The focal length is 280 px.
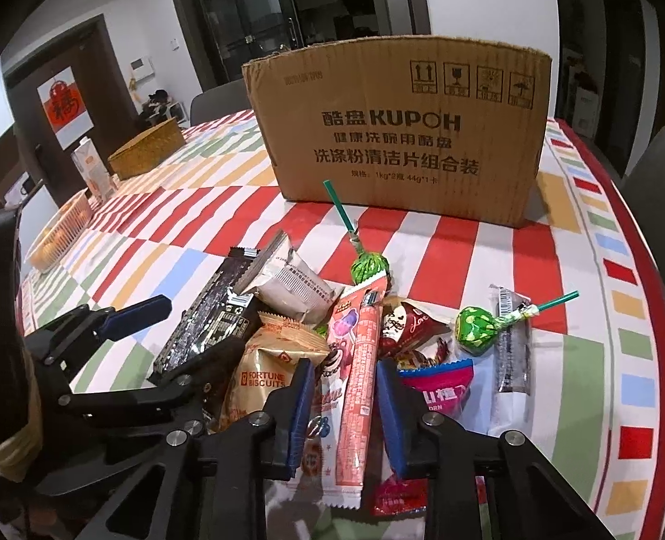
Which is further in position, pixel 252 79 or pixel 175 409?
pixel 252 79

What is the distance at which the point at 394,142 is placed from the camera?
0.617ft

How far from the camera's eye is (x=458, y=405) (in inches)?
4.19

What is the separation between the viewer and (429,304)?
0.560 ft

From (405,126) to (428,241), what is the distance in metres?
0.09

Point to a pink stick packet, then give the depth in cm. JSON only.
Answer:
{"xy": [359, 386], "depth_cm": 10.5}

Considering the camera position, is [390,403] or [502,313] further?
[502,313]

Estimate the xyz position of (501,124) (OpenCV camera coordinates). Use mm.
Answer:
(108, -98, 140)

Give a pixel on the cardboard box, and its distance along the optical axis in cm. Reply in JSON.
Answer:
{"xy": [400, 142], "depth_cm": 18.6}

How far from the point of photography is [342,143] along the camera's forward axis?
0.674ft

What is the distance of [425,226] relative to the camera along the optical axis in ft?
0.72

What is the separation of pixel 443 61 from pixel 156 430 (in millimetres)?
234

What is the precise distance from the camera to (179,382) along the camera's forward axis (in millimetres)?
100

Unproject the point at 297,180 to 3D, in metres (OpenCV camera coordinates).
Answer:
(-0.033, -0.085, 0.254)

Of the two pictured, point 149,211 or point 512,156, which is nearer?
point 512,156

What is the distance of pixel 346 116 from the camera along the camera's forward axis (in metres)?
0.18

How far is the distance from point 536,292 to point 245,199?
0.31 meters

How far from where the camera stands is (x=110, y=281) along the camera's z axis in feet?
0.91

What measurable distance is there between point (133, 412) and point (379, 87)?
0.22 metres
